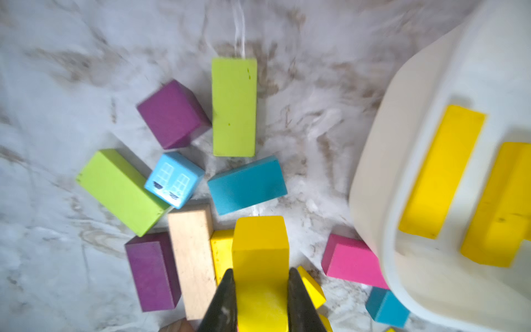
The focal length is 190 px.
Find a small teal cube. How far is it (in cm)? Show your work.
Position in the image: (176, 176)
Edge pixels: (162, 198), (187, 159)
Apparent size = √((187 - 162)² + (198 - 159)²) = 46 px
Actual size ≈ 3.1 cm
Distance from the camera = focal length · actual size / apparent size = 190 · 3.1 / 46 = 12.8 cm
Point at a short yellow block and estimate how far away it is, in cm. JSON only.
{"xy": [314, 289], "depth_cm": 15.1}
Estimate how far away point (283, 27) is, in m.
0.130
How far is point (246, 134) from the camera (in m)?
0.128
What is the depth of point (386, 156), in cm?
10.0
